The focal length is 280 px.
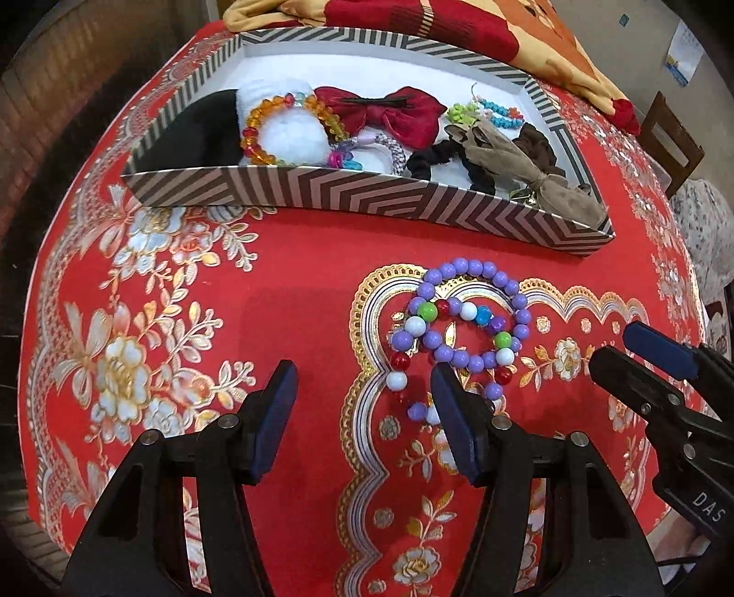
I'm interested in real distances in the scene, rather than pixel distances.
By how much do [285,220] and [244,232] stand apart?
2.5cm

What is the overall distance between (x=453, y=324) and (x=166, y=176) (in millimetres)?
175

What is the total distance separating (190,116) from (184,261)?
3.42 inches

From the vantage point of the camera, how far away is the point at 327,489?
0.373 feet

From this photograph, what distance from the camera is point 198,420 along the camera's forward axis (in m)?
0.12

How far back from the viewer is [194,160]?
115 mm

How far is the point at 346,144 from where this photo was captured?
0.521ft

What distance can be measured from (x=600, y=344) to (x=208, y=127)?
0.955 ft

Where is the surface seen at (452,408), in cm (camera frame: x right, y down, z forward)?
(3.1, 3.7, 9.1)

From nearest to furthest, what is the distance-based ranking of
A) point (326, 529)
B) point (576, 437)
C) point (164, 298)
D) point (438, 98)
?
point (576, 437)
point (326, 529)
point (164, 298)
point (438, 98)

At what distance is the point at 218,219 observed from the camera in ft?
0.48

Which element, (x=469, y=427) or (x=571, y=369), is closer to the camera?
(x=469, y=427)

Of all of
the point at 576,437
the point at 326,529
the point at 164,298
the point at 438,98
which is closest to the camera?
the point at 576,437

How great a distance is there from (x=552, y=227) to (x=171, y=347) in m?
0.23

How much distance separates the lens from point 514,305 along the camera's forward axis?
146mm

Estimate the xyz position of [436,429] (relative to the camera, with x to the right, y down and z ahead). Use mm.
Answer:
(36, 64, 127)

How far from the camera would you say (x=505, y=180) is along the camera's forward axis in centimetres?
17.7

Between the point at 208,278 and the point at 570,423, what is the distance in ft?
0.77

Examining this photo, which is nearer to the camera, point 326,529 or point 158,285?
point 326,529

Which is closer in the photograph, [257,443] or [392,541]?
[257,443]

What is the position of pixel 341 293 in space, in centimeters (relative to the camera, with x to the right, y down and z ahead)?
(-1.1, -0.4, 14.2)

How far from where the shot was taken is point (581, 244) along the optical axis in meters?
0.15

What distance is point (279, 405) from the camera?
0.310 ft
